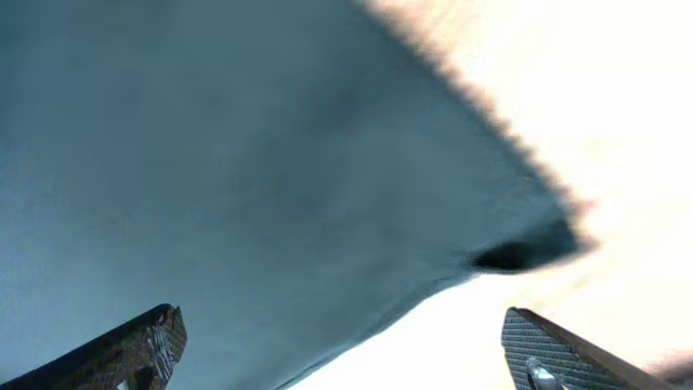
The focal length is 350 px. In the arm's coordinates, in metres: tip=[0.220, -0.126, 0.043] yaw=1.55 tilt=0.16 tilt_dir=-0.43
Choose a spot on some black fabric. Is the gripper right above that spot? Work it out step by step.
Black fabric: at (258, 179)
Spot straight below the gripper: (352, 205)
Error right in the image: about -0.037 m
Error up in the image: about 0.010 m
Image right, in the arm's axes = (cos(yaw), sin(yaw)) = (cos(1.55), sin(1.55)) = (0.021, 1.000)
Image up, in the arm's axes = (-sin(yaw), cos(yaw)) = (-1.000, 0.021)
Move = error right * image right + error up * image up = -0.037 * (0.021, 1.000) + 0.010 * (-1.000, 0.021) = (-0.011, -0.037) m
Target = tip + move = (0.220, -0.126) + (-0.011, -0.037) = (0.209, -0.163) m
Length of the move = sqrt((-0.011)^2 + (-0.037)^2) = 0.039 m
Lined up (within 0.02 m)? 0.039 >= 0.02, so no
